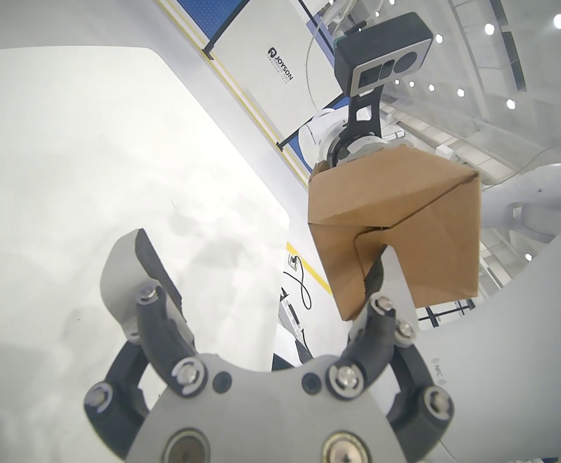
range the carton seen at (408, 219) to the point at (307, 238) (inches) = 89.9
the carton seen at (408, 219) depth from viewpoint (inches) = 4.1
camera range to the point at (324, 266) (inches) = 4.9
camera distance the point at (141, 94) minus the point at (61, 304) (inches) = 8.2
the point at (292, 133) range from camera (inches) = 113.6
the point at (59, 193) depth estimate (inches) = 8.8
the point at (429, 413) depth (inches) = 2.2
